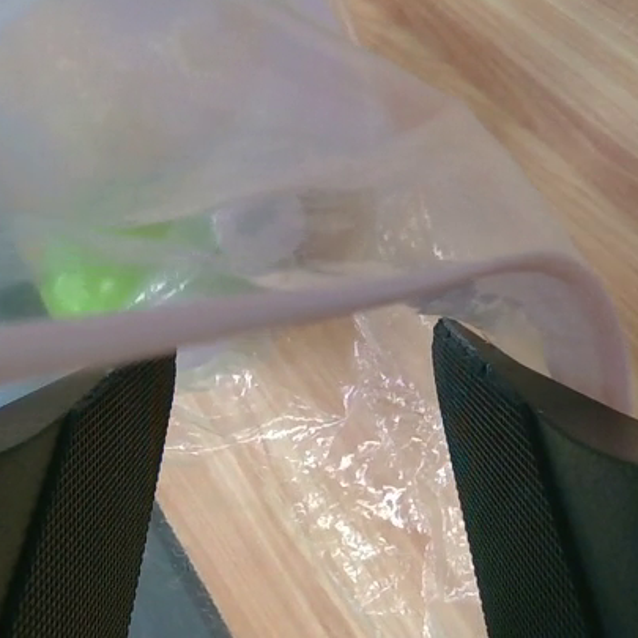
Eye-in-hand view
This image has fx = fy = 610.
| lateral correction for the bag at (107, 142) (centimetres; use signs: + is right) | -9.3 |
